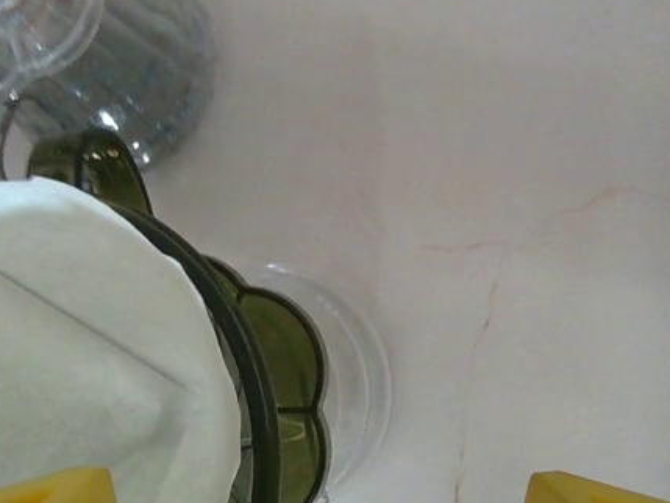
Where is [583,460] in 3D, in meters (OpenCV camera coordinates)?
(0.102, 0.086, 0.252)

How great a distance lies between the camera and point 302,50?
0.996 feet

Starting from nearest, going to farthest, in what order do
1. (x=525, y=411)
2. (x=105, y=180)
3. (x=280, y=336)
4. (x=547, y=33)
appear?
1. (x=105, y=180)
2. (x=280, y=336)
3. (x=525, y=411)
4. (x=547, y=33)

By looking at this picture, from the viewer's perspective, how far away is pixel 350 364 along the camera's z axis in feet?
0.910

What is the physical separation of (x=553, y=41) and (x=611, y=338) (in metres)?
0.132

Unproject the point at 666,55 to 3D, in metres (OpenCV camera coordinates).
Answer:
(0.140, -0.083, 0.268)

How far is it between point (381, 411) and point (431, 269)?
6.7cm

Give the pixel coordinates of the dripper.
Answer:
(263, 422)

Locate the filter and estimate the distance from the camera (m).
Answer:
(17, 360), 0.129 m

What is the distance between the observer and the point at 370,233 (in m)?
0.284

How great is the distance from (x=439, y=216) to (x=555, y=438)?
0.349ft

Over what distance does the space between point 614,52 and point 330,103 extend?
127 mm

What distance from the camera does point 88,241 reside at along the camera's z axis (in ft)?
0.373

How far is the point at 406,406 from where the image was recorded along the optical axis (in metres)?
0.270

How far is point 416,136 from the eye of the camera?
286 millimetres

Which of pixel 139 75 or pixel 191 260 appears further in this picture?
pixel 139 75

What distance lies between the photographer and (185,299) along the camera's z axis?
0.344ft

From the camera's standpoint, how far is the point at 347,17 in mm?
301

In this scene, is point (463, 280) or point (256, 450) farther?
point (463, 280)
